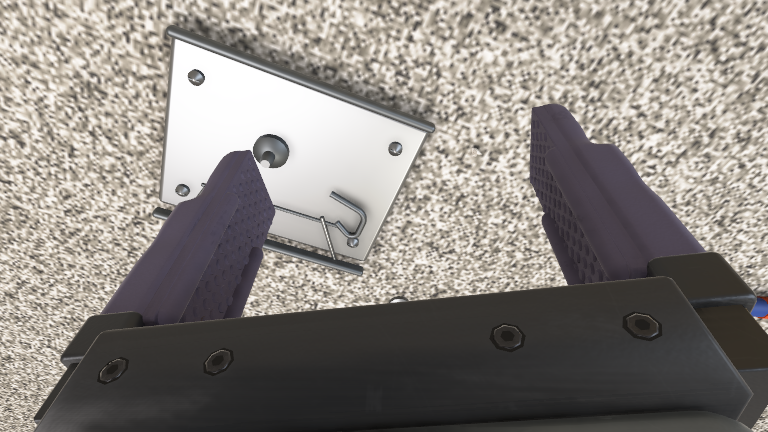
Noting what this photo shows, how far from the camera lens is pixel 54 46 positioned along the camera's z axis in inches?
17.34

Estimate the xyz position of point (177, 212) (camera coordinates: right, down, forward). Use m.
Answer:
(-0.059, -0.001, 0.122)

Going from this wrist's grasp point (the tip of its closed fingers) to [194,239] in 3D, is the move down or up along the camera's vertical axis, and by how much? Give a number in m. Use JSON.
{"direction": "down", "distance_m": 0.025}

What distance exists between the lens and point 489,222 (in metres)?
0.57

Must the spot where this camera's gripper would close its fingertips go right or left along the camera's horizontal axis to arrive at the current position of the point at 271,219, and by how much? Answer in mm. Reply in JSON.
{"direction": "left", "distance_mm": 44}

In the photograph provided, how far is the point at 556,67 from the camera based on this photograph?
1.448 ft

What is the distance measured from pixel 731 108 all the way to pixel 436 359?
56.3 centimetres

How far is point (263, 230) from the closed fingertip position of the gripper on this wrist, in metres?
0.05

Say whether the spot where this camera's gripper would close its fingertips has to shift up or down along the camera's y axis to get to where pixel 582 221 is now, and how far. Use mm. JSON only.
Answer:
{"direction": "down", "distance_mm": 20}

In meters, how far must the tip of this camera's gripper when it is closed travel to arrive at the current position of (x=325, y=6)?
0.32

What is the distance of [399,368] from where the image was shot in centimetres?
5.9

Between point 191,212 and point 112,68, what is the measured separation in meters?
0.43

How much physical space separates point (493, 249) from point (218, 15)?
43.3 cm

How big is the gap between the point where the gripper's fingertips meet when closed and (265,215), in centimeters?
4.9

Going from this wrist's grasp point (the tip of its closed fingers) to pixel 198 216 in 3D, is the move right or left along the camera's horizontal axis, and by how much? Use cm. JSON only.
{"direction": "left", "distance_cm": 5.4}

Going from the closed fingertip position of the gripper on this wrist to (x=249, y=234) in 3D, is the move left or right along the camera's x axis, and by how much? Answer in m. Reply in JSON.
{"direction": "left", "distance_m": 0.046}

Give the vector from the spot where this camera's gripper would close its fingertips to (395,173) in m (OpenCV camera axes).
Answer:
(0.011, -0.032, 0.355)

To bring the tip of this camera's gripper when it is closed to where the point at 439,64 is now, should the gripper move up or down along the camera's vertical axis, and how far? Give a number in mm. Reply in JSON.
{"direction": "up", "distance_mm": 138}

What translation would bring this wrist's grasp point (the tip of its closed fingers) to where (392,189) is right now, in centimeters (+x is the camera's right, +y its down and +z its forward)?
(0.7, -1.4, 36.8)

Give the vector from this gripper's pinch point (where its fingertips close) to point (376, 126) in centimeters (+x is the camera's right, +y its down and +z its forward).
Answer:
(-1.1, -8.0, 31.8)
